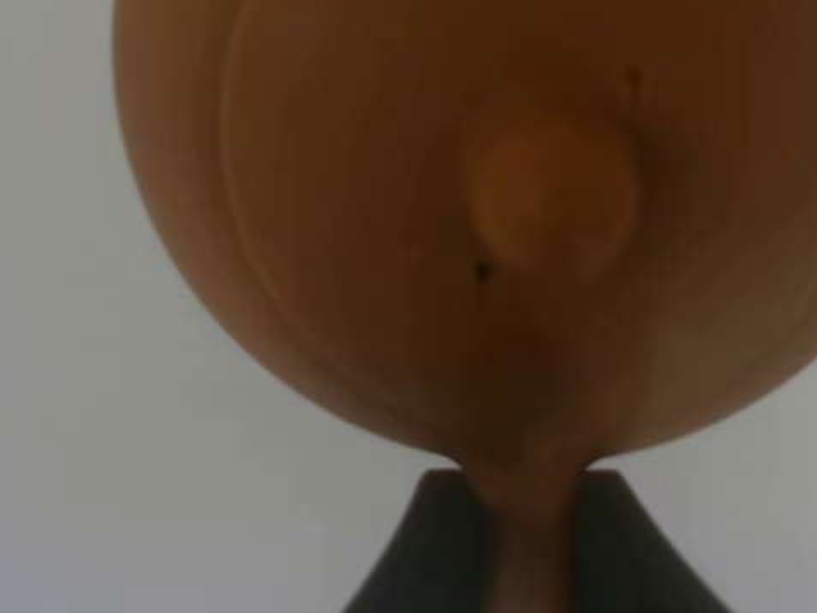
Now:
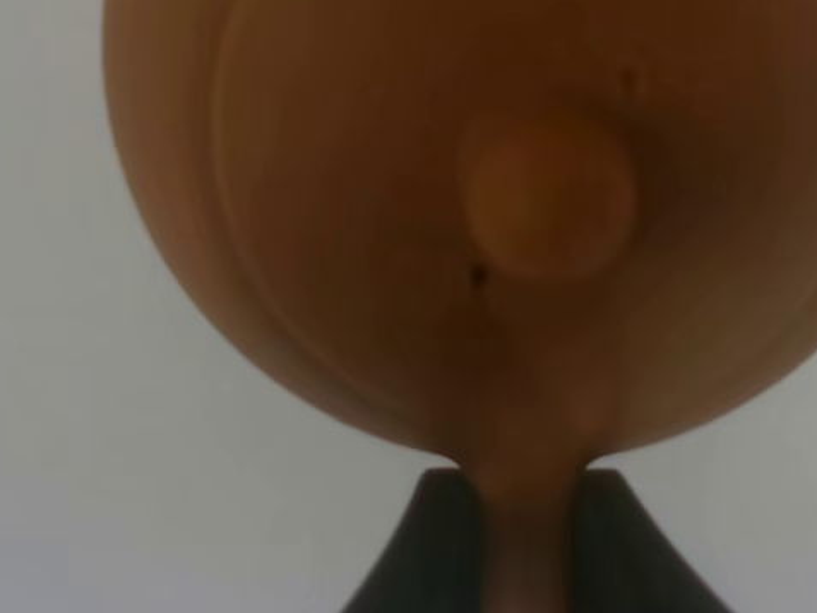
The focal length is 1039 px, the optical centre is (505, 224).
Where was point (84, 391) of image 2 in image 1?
out of view
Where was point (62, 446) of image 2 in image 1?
out of view
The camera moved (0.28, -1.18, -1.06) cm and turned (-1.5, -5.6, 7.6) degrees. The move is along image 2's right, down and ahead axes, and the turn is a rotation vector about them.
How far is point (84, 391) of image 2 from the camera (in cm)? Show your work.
Same point in image 1: out of view, so can't triangulate
Depth by eye ≈ 28.6 cm
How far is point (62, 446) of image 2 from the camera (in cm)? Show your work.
Same point in image 1: out of view, so can't triangulate
Depth by eye ≈ 28.7 cm
